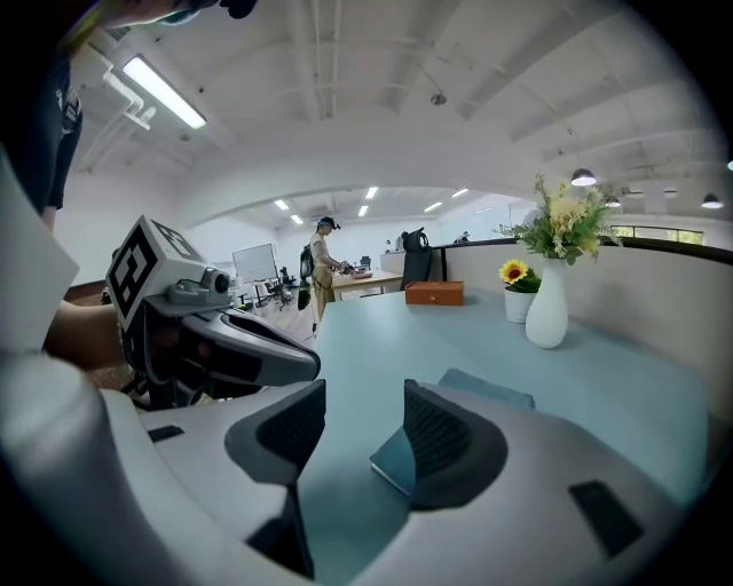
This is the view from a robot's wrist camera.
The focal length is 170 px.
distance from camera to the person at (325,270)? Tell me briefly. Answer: Approximately 200 centimetres.
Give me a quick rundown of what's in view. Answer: A gripper's two dark-padded jaws reach over a light blue table, with a second gripper carrying a black and white marker cube on the left. On the table are a folded blue-grey item, an orange-brown box, a small potted sunflower and a white vase of flowers. Behind it is an open white room where someone in a cap stands at another table.
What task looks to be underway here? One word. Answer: Folding
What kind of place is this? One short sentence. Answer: It's a large open indoor workspace with white walls and ceiling lights.
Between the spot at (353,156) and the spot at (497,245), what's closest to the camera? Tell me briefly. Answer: Looks like the spot at (497,245).
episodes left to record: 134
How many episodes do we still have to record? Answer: There are 134 episodes left to record.
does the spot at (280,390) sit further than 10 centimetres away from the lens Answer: No
